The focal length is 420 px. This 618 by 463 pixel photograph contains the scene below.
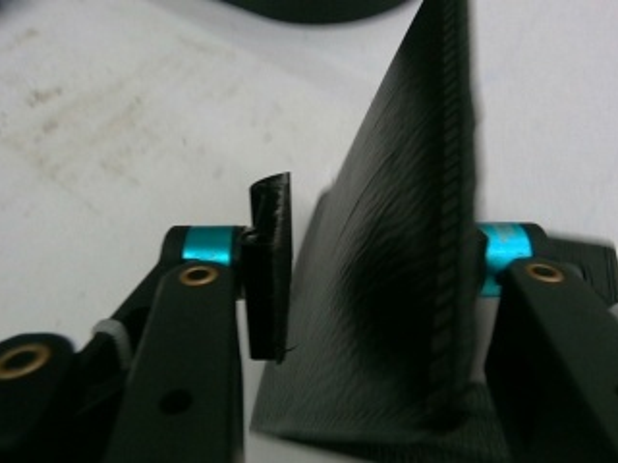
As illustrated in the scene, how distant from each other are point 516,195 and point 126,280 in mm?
173

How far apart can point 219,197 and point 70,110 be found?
119 mm

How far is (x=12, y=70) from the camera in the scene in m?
0.270

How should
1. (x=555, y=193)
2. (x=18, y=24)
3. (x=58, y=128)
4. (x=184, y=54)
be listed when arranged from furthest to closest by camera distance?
(x=18, y=24)
(x=184, y=54)
(x=58, y=128)
(x=555, y=193)

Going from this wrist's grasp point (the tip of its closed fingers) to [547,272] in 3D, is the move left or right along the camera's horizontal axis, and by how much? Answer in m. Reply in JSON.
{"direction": "right", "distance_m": 0.034}

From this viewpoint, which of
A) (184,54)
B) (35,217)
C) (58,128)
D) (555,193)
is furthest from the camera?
(184,54)

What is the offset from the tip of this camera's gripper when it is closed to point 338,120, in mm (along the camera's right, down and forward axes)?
(6, -64, 106)

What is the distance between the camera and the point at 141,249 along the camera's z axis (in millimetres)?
187

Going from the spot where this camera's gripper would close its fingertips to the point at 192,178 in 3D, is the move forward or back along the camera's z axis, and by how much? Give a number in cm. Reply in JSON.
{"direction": "forward", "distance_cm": 9.3}

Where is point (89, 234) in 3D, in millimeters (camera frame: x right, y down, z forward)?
(-101, 1, 194)

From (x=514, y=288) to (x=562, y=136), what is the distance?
0.163 m

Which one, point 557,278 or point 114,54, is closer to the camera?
point 557,278

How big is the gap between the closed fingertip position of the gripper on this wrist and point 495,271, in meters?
0.039

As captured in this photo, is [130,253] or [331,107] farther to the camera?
[331,107]

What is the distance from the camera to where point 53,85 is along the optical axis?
0.841ft

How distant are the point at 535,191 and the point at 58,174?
0.231m

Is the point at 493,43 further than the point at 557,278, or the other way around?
the point at 493,43

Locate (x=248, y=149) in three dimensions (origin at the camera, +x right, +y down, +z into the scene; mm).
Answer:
(-31, -42, 213)

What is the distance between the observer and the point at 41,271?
18.5cm

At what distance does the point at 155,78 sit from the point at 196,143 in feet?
0.215

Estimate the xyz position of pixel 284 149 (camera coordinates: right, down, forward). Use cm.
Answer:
(-1.2, -4.1, 21.0)

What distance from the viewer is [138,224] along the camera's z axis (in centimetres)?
19.4

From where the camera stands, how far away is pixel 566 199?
7.08 inches

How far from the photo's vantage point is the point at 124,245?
0.188 meters

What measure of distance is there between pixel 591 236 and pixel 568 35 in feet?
0.451

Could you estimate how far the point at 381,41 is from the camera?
0.819ft

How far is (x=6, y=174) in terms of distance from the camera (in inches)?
8.64
